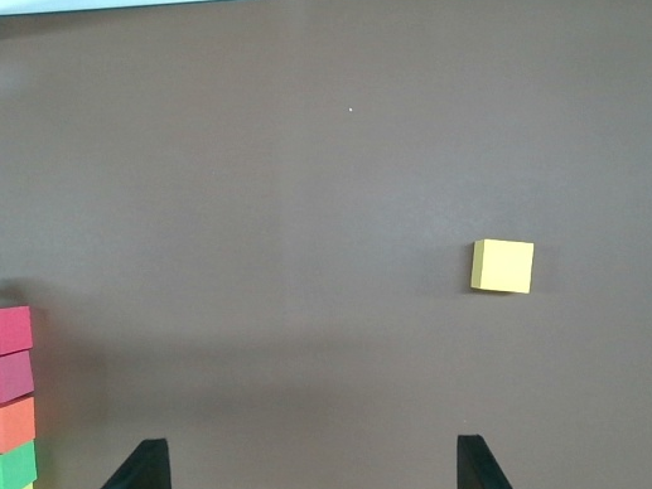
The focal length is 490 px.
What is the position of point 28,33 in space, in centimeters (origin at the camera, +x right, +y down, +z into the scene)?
(-42.6, -30.2, 72.7)

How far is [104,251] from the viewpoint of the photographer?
0.702 meters

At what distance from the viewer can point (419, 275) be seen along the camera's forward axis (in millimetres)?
658

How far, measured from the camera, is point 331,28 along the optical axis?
2.241ft

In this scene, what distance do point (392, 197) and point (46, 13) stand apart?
1.844 feet

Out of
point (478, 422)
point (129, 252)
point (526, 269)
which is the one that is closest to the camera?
point (526, 269)

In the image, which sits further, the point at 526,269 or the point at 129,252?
the point at 129,252

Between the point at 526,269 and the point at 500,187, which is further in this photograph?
the point at 500,187

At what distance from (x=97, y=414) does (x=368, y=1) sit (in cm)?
69.1

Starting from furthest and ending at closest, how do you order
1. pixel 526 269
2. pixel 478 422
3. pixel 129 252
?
pixel 129 252 → pixel 478 422 → pixel 526 269

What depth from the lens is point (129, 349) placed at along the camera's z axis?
693 mm

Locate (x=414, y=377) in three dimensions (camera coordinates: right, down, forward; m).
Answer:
(0.121, 0.182, 0.653)

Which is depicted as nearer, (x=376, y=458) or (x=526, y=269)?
(x=526, y=269)

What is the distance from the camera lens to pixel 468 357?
647 millimetres

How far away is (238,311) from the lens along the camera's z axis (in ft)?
2.229

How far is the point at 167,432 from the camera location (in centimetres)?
68.3

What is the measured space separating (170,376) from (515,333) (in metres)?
0.479

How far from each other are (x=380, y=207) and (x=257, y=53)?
27.3 cm

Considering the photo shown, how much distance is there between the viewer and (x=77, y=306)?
0.703 metres

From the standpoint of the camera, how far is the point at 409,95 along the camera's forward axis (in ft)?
2.194

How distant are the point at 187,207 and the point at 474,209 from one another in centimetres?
39.6

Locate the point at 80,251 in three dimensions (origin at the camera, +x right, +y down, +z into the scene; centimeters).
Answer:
(-34.9, 1.1, 70.6)

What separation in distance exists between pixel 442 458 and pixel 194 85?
2.031 feet
